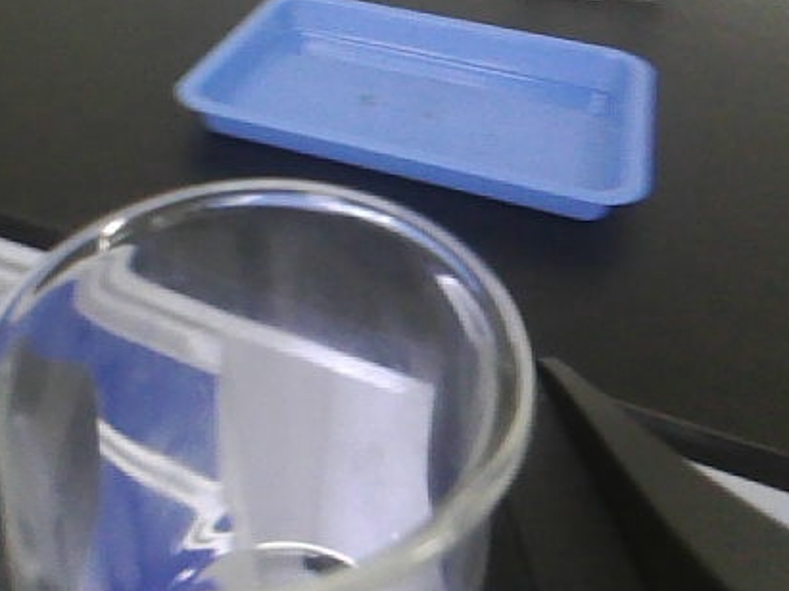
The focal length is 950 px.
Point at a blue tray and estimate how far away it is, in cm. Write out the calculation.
Location: (521, 118)
Edges: (206, 56), (651, 144)
Size in the image = √((651 - 206)² + (144 - 56)²) = 454 px
Physical size ≈ 33.6 cm
Distance from the camera = focal length × physical size / size in the image = 950 × 33.6 / 454 = 70.3 cm
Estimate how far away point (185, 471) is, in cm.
11.7
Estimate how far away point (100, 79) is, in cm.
77.3
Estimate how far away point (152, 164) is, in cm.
66.6
